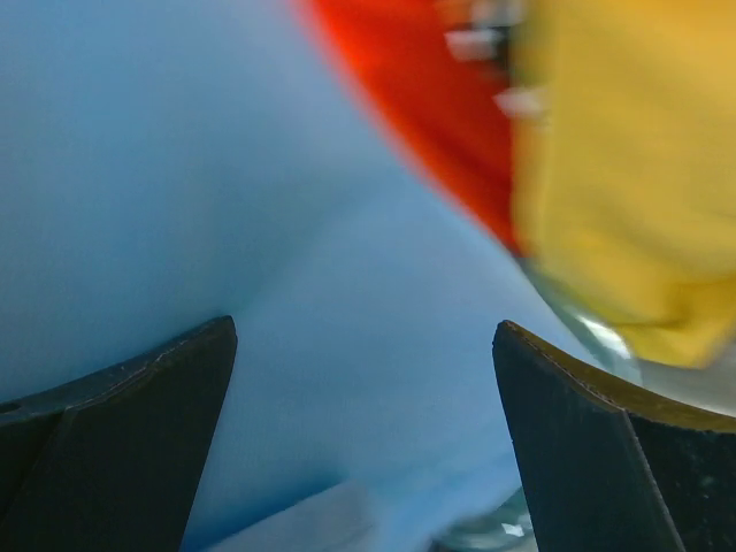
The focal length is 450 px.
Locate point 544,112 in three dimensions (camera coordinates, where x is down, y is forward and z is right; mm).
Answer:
(-75, 209, 78)

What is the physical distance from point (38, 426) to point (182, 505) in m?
0.06

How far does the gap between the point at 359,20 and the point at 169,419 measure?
28.1cm

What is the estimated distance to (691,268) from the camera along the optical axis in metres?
0.33

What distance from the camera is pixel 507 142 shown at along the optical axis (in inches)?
15.67

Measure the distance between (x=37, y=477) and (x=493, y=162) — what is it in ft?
1.32

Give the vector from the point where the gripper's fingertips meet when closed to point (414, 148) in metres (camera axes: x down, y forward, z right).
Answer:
(-0.121, 0.225, 0.037)

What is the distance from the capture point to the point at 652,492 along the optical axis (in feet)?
0.20

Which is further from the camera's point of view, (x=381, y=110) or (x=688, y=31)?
(x=381, y=110)

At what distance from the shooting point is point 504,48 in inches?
9.47

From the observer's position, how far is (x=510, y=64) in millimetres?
251

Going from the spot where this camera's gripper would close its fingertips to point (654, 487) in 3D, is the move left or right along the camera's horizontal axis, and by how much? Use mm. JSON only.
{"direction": "right", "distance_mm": 44}

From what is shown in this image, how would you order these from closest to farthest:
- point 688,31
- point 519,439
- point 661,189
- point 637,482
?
1. point 637,482
2. point 519,439
3. point 688,31
4. point 661,189

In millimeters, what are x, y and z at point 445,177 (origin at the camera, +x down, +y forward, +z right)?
(-86, 409, 62)

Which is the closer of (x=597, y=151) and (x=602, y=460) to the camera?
(x=602, y=460)

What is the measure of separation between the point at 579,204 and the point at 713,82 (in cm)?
9.0

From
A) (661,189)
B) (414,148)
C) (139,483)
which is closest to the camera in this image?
(139,483)

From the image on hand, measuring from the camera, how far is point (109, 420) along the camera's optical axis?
8.1 cm

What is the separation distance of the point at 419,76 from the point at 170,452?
302mm

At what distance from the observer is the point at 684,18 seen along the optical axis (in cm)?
16.3

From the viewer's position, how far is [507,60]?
24.8 centimetres

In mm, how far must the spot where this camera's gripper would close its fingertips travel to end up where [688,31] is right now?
163

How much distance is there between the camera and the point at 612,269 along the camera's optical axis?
1.062 feet

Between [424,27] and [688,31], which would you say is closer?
[688,31]

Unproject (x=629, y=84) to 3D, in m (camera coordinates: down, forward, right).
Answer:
(-0.077, 0.184, 0.104)

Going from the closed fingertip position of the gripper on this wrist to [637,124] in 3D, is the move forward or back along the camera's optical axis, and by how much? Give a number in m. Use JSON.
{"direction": "forward", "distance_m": 0.054}
